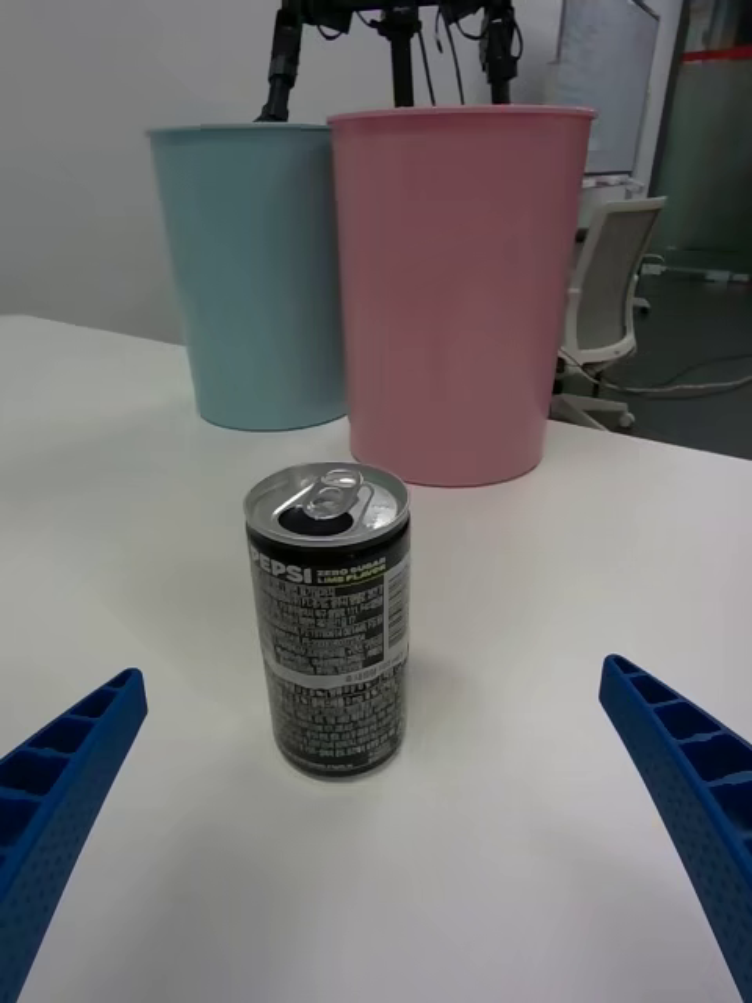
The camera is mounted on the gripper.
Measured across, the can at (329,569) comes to 48 mm.
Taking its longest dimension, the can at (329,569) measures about 111 mm.
